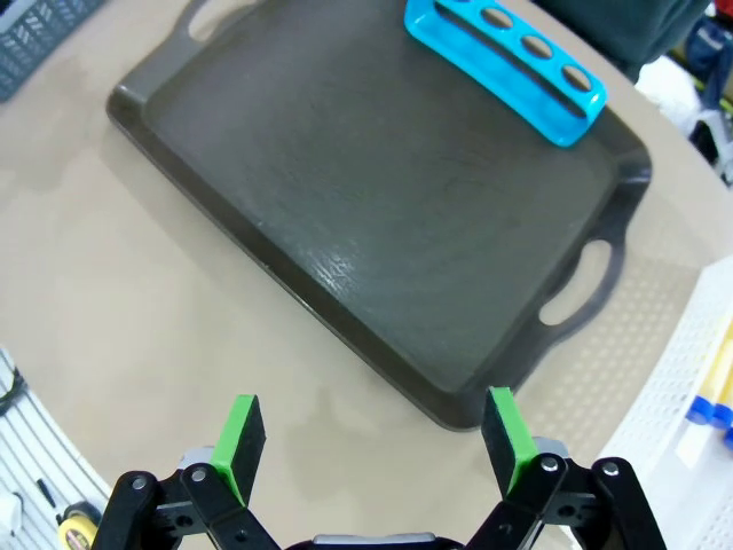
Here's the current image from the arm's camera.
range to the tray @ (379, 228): 29 cm
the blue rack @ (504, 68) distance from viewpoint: 28 cm
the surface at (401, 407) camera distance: 28 cm
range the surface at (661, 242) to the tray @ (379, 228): 25 cm
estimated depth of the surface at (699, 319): 27 cm
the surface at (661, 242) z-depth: 30 cm
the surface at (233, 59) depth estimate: 31 cm
